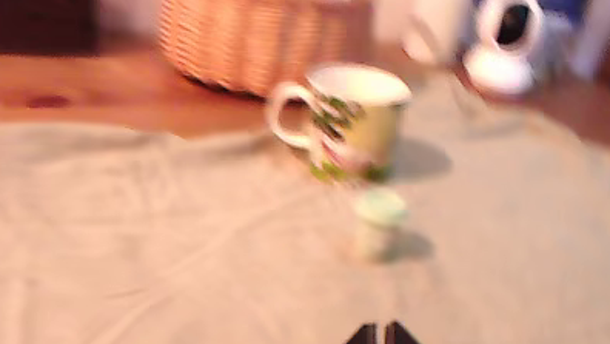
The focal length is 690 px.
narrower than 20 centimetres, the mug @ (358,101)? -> Yes.
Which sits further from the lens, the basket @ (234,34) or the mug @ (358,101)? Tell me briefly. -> The basket is the more distant one.
